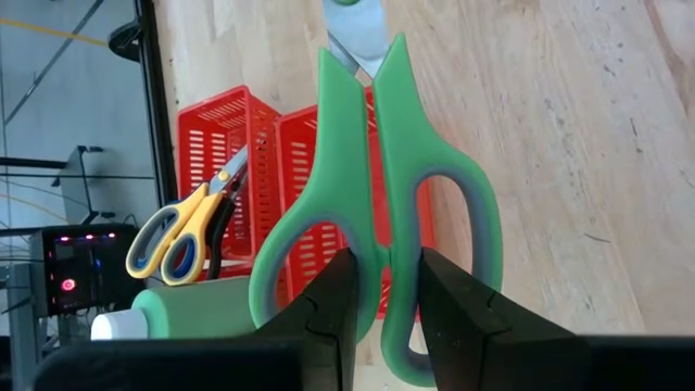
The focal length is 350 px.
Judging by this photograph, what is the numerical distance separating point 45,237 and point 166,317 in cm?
234.7

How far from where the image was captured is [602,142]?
207mm

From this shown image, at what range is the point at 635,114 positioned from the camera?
0.198m

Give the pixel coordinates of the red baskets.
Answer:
[235, 141]

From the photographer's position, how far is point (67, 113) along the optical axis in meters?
2.885

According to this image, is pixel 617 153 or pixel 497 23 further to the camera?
pixel 497 23

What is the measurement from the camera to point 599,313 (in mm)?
207

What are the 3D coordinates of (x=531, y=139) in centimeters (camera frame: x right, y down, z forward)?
(11.8, -3.9, 22.8)

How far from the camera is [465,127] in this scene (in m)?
0.253

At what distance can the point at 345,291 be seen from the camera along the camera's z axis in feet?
0.250

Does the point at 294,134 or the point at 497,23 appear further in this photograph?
the point at 294,134

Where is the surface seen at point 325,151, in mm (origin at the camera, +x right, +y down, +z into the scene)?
(-7, -13, 96)

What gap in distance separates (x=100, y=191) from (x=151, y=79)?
2587mm

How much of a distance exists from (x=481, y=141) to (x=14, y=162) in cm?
328.9

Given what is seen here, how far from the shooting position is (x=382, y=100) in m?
0.095

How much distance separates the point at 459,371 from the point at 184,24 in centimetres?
52.9

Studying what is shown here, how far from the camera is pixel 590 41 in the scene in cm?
21.0
